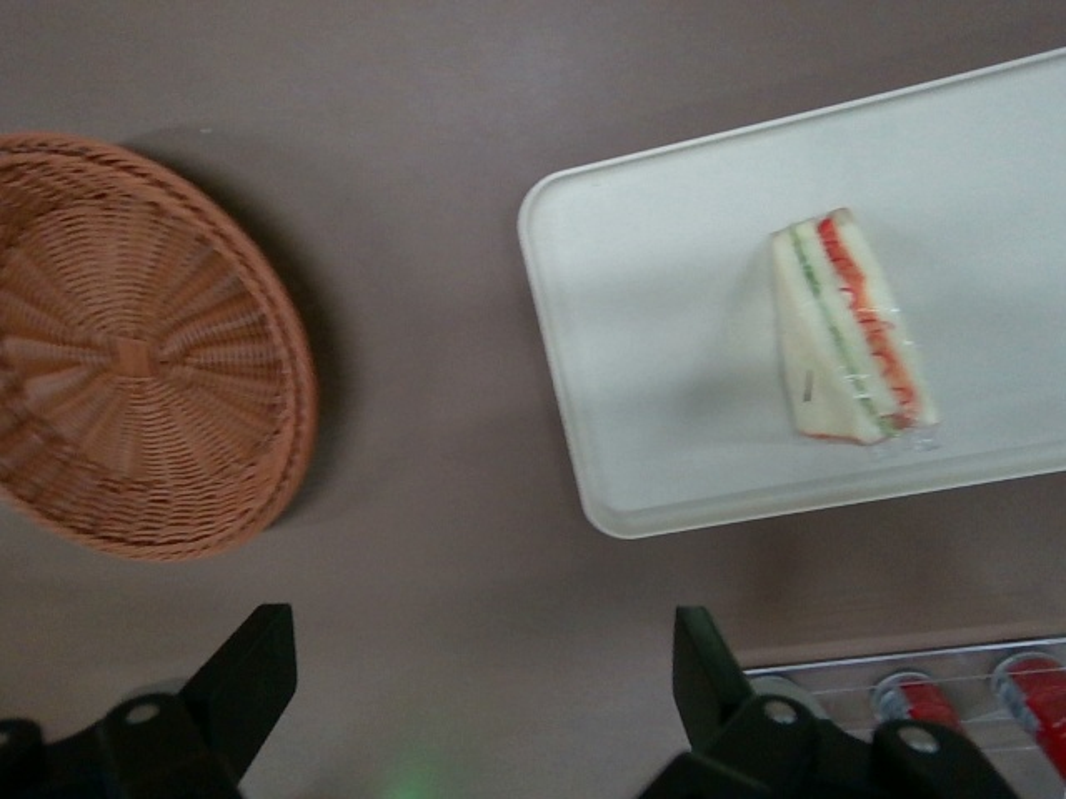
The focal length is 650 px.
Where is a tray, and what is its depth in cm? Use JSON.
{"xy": [645, 250], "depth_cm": 41.8}
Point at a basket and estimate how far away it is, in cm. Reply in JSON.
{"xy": [157, 375], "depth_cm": 46.5}
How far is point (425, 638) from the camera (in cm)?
54.9
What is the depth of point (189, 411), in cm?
47.3
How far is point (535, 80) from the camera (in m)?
0.388
